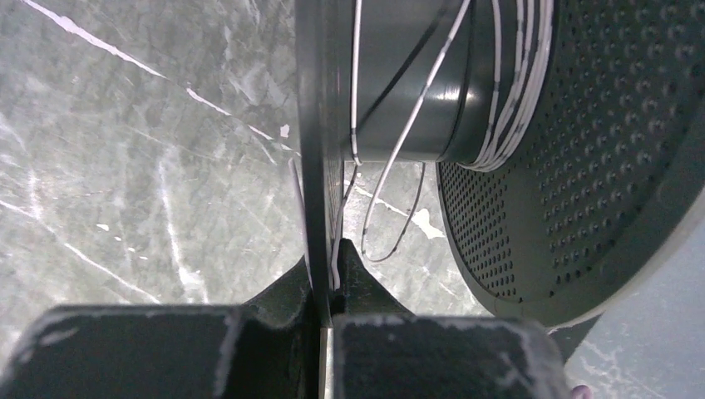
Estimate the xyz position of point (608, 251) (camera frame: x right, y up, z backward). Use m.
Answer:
(0.059, -0.011, -0.082)

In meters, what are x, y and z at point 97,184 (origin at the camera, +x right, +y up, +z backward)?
(-0.155, 0.010, -0.217)

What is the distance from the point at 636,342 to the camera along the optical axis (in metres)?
0.41

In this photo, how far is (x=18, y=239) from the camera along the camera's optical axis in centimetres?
21.4

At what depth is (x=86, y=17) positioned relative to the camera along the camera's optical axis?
0.19 m

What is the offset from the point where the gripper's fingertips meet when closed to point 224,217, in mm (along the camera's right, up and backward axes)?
(-80, 7, -94)

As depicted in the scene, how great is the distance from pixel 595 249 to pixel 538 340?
0.07 metres

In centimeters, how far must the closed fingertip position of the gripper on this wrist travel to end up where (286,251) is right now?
12.2

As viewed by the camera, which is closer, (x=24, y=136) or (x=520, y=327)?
(x=520, y=327)

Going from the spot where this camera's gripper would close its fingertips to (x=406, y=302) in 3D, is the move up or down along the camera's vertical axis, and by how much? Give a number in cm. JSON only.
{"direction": "down", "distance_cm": 6.8}

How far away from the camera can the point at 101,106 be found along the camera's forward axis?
205mm

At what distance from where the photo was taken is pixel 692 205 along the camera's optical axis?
64 mm

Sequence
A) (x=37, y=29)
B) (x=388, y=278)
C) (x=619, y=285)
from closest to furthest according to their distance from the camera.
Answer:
(x=619, y=285)
(x=37, y=29)
(x=388, y=278)

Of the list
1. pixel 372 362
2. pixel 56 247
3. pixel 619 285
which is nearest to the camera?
pixel 372 362

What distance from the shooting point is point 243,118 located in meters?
0.23

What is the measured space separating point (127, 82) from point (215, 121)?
52mm

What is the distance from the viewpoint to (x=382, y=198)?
0.889ft

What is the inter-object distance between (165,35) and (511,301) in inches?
8.74

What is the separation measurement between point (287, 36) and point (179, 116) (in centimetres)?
8.2

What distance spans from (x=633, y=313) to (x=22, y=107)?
557 mm

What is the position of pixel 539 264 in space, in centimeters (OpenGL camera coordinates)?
(5.6, -1.9, -10.6)

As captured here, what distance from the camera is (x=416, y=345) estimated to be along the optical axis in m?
0.03

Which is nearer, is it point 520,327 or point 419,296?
point 520,327

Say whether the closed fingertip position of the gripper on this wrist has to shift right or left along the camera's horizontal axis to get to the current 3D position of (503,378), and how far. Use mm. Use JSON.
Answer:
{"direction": "right", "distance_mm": 19}

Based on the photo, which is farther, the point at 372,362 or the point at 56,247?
the point at 56,247

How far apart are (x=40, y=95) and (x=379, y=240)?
9.04 inches

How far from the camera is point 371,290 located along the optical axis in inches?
3.54
